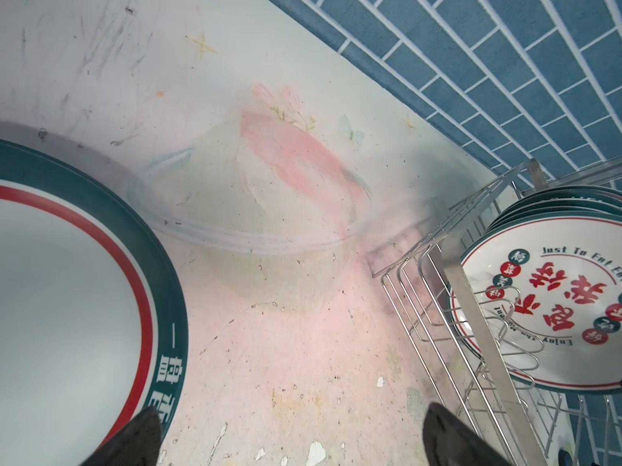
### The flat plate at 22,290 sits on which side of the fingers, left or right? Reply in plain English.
My answer: left.

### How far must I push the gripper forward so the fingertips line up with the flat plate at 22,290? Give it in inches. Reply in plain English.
Still 2.7 in.

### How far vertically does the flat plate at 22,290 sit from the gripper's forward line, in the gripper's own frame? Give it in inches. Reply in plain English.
A correction of 0.3 in up.

